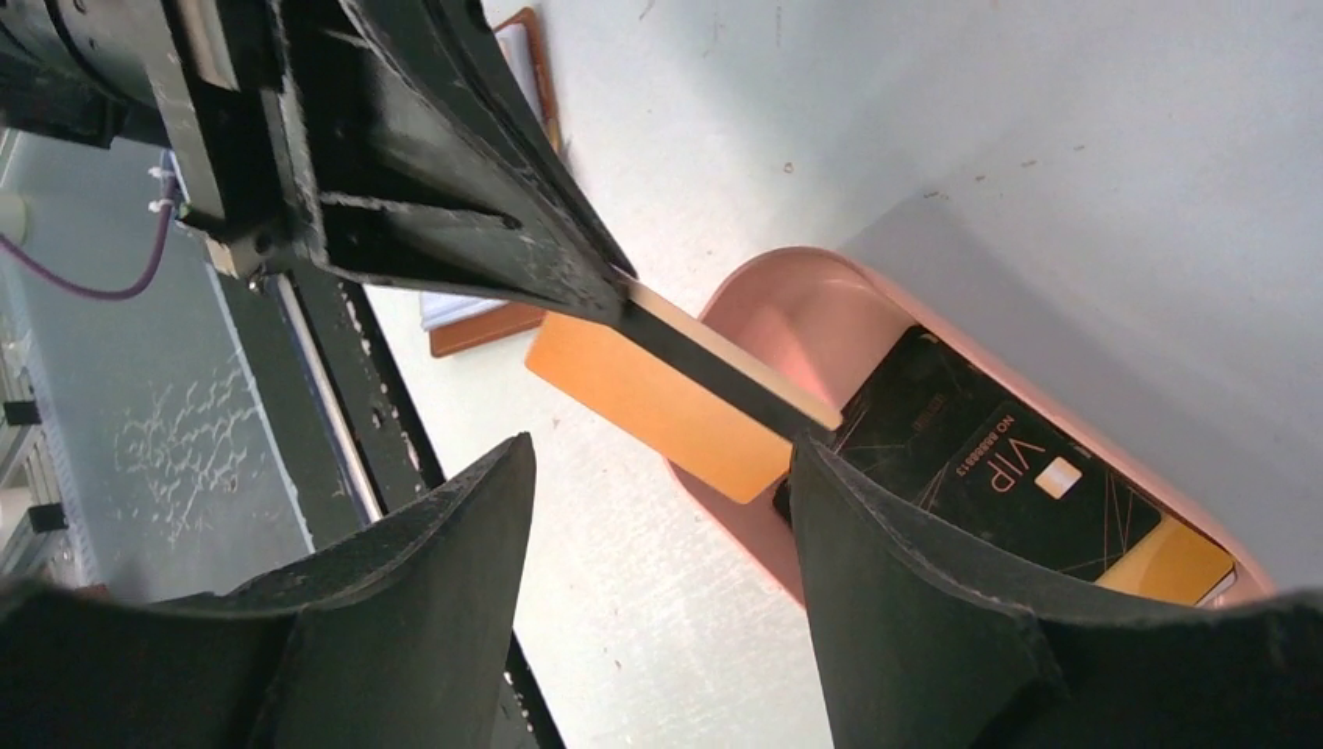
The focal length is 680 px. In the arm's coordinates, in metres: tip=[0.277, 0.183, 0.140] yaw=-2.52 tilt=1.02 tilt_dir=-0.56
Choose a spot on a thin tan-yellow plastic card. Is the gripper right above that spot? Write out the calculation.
Thin tan-yellow plastic card: pixel (670, 400)
Where the gripper would land: (762, 434)
Error right in the image ≈ -0.025 m
Error up in the image ≈ 0.010 m
Image right, in the arm's axes = (cos(yaw), sin(yaw)) = (cos(-2.52), sin(-2.52)) = (-0.813, -0.582)
Image up, in the arm's axes = (-sin(yaw), cos(yaw)) = (0.582, -0.813)
Move = error right × image right + error up × image up = -0.025 × (-0.813, -0.582) + 0.010 × (0.582, -0.813) = (0.026, 0.006) m
New position = tip + move = (0.277, 0.183) + (0.026, 0.006) = (0.303, 0.189) m
Length of the move = √(0.026² + 0.006²) = 0.027 m
Lined up (within 0.02 m)? 0.027 ≥ 0.02, so no
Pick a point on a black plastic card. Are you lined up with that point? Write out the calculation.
Black plastic card: pixel (999, 467)
Where the gripper would land: (762, 434)
Error right in the image ≈ 0.059 m
Error up in the image ≈ -0.012 m
Image right, in the arm's axes = (cos(yaw), sin(yaw)) = (cos(-2.52), sin(-2.52)) = (-0.813, -0.582)
Image up, in the arm's axes = (-sin(yaw), cos(yaw)) = (0.582, -0.813)
Move = error right × image right + error up × image up = 0.059 × (-0.813, -0.582) + (-0.012) × (0.582, -0.813) = (-0.055, -0.025) m
New position = tip + move = (0.277, 0.183) + (-0.055, -0.025) = (0.222, 0.158) m
Length of the move = √((-0.055)² + (-0.025)²) = 0.060 m
Lined up (within 0.02 m)? 0.060 ≥ 0.02, so no
